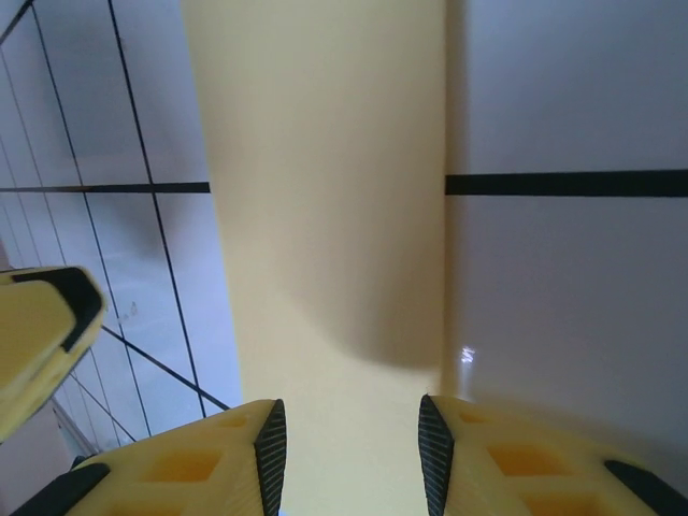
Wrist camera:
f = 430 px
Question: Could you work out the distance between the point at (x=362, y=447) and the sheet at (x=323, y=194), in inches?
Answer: around 3 inches

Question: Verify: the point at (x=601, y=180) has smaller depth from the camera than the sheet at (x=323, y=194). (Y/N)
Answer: Y

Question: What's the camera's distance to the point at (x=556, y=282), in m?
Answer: around 0.08 meters

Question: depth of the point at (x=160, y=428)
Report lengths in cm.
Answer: around 28 centimeters

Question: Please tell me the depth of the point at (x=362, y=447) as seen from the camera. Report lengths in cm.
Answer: around 13 centimeters

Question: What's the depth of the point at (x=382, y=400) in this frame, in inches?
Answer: around 5 inches

